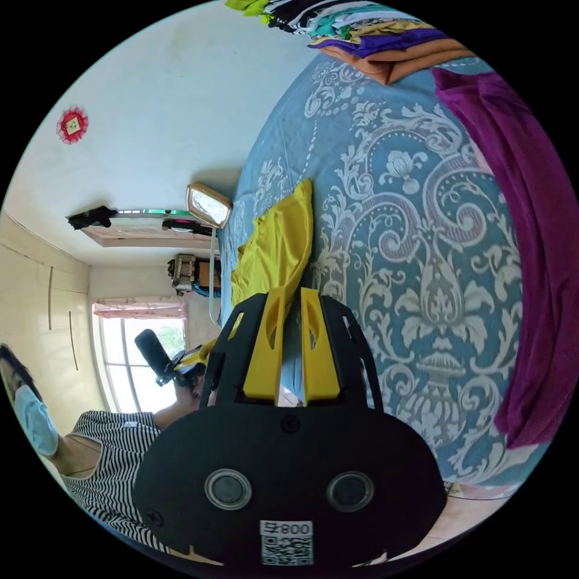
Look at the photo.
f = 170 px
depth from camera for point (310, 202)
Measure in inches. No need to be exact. 16 inches
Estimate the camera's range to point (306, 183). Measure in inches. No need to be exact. 16 inches
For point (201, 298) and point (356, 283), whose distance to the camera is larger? point (201, 298)
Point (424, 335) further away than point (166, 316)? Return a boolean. false
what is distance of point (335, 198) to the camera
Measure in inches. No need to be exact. 13 inches
